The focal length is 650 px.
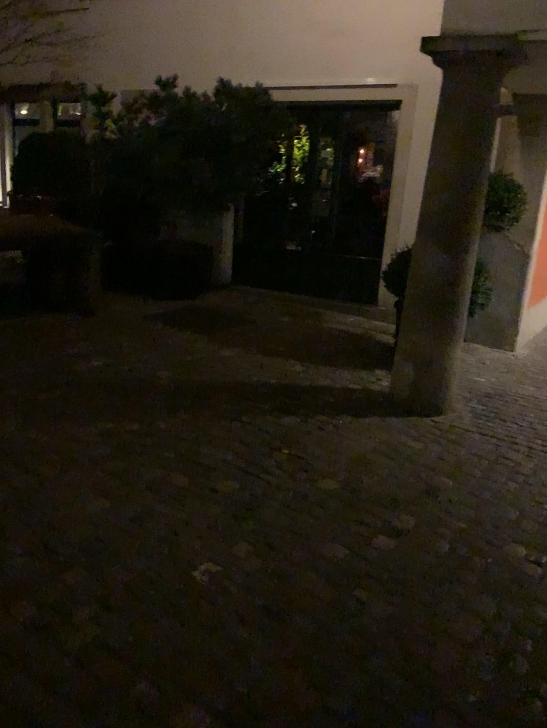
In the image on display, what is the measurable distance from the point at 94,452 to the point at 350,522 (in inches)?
50.6

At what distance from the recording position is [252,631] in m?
2.10

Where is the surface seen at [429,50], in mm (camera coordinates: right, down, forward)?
(889, -1789, 3665)

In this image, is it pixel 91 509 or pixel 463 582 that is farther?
pixel 91 509

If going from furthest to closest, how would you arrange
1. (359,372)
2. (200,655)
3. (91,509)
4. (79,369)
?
(359,372) > (79,369) > (91,509) > (200,655)

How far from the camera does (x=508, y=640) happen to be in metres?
2.17

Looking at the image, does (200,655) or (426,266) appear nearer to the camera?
(200,655)

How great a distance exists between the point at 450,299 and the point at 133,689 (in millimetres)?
2951

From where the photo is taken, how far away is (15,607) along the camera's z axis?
2.09m

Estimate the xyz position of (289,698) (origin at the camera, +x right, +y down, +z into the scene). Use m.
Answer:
(0.04, 0.95, 1.85)

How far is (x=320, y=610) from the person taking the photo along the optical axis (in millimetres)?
2226

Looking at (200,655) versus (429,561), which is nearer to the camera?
(200,655)

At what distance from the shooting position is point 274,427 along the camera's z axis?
369 centimetres

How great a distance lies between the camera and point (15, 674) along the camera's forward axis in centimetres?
184

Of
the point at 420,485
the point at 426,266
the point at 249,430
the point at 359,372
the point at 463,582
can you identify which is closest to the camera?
the point at 463,582

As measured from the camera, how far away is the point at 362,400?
422 centimetres

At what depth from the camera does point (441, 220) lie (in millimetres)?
3905

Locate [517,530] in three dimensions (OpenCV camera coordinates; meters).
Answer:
(1.07, 0.74, 2.86)

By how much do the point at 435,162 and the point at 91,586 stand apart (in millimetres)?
3006

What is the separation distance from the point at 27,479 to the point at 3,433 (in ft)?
1.69

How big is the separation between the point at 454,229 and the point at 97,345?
8.71 ft

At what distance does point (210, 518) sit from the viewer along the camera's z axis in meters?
2.72

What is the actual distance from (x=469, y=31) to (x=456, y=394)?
7.48 feet
